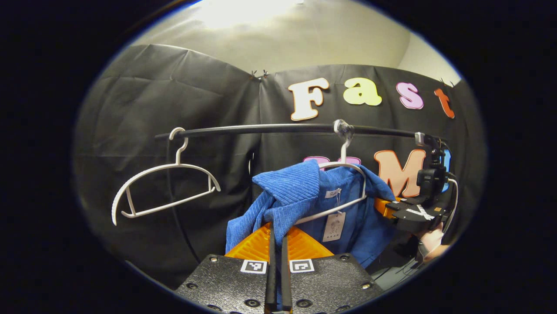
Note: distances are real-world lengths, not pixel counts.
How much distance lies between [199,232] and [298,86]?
1.12 metres

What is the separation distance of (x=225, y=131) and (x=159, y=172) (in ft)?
1.34

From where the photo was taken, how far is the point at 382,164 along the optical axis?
490 mm

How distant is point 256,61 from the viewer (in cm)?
103.5

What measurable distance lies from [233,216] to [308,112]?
0.80 metres

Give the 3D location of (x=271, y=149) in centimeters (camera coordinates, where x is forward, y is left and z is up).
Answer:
(84.3, 4.2, 6.7)

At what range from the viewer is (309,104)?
760 mm

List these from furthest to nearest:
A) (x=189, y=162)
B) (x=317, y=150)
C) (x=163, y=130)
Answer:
(x=317, y=150) > (x=189, y=162) > (x=163, y=130)

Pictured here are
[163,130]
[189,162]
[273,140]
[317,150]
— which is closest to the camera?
[163,130]

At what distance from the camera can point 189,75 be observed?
46.3cm

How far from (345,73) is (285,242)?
3.230 ft

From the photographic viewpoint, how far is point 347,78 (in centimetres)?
64.1

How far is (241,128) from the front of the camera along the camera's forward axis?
232 mm

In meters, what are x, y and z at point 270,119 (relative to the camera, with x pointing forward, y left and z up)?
(0.892, 0.052, 0.297)

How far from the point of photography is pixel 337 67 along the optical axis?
68.0 centimetres

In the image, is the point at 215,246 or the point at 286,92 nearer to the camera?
the point at 215,246

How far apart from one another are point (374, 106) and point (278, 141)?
607 mm

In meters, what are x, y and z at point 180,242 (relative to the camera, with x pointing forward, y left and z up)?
(0.405, 0.449, -0.435)

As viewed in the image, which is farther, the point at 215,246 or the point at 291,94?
the point at 291,94

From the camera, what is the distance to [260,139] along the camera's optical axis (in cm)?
88.8

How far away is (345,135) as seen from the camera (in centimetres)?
22.0

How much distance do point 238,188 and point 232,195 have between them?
0.06 meters

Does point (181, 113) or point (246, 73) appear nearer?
point (181, 113)
